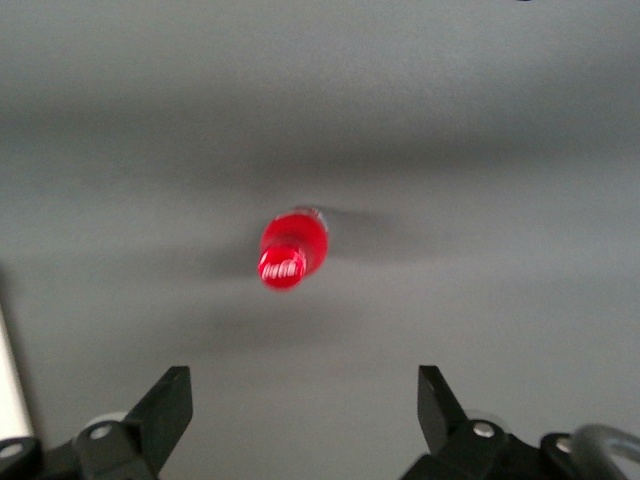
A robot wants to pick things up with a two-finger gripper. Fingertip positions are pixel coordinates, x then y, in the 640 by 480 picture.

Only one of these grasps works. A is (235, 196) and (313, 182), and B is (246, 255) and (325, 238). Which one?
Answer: B

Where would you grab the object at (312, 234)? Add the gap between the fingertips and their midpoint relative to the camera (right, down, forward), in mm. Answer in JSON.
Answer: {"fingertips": [[251, 226], [325, 268]], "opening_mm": 54, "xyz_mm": [-23, 4, 249]}

